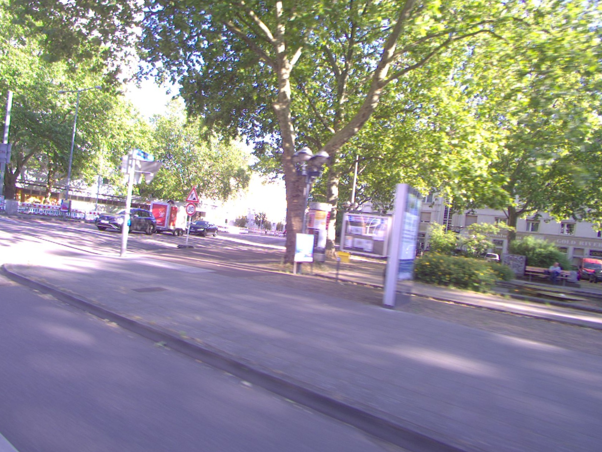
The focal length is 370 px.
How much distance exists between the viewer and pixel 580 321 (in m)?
8.78

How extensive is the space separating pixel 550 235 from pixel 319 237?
4617cm

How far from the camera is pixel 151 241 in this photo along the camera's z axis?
20533mm

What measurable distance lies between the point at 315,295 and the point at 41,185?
58.9m

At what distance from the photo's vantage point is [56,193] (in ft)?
179

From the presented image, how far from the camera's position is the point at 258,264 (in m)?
13.9

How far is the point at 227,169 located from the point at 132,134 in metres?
13.2

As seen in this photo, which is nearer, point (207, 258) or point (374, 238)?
point (374, 238)

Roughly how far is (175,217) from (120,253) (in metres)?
17.5

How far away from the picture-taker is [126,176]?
1166 centimetres

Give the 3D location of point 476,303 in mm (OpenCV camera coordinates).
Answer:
(4568, 1943, 9814)

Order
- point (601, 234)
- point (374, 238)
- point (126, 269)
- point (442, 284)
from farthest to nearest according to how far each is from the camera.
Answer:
point (601, 234) > point (442, 284) > point (374, 238) > point (126, 269)

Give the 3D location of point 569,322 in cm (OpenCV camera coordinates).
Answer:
(607, 211, 860)

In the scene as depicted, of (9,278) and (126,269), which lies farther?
(126,269)

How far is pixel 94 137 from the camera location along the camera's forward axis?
3744 centimetres

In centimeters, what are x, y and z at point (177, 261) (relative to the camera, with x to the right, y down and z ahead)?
(-400, 109, 1190)

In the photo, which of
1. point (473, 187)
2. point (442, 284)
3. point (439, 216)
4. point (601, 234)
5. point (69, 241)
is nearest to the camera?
point (442, 284)

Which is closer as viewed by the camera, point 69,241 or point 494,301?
point 494,301

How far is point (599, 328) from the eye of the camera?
27.2 ft

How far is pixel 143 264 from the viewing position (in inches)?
395

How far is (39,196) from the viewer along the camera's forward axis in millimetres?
52555

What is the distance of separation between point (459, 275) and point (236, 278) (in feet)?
24.7

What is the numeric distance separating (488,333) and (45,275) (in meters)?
8.07
